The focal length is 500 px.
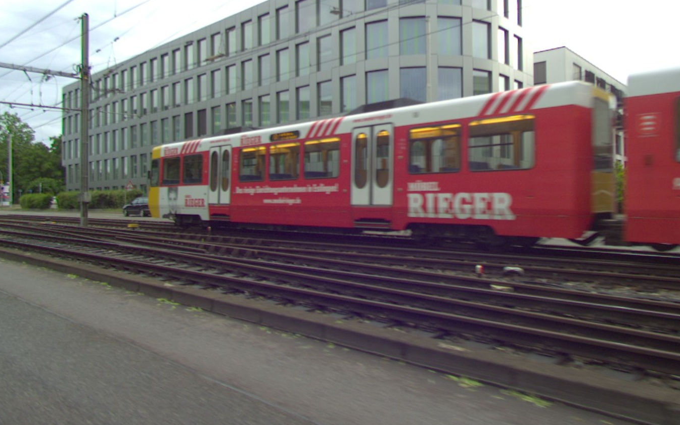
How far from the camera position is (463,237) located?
11533 millimetres

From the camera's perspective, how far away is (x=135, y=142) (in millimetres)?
60587

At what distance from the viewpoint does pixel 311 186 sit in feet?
47.8

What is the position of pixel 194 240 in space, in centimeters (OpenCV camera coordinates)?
(-469, 87, 1664)

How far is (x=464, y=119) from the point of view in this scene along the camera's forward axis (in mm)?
10988

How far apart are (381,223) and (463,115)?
3.41 m

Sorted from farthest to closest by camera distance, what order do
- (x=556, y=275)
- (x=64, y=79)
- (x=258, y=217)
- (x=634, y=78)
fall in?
1. (x=64, y=79)
2. (x=258, y=217)
3. (x=634, y=78)
4. (x=556, y=275)

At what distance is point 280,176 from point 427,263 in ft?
28.6

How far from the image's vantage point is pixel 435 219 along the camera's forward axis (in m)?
11.6

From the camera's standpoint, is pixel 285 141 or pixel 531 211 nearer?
pixel 531 211

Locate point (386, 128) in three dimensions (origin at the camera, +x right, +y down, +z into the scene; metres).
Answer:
(1.19, -2.05, 12.59)

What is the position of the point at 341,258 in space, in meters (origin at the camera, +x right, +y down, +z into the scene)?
(0.04, 0.96, 10.99)

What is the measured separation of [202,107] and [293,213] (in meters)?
39.3

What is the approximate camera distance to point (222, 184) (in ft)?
58.8

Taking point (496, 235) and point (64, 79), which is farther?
point (64, 79)

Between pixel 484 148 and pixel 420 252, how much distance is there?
3693 millimetres

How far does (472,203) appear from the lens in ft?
35.6

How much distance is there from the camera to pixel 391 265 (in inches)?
398

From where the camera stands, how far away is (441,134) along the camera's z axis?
1148 centimetres

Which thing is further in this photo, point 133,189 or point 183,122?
point 183,122

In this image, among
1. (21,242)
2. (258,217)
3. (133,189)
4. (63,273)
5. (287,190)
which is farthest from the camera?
(133,189)

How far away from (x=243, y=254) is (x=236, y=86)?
37.6 meters

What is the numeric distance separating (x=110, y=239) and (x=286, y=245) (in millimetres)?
7256
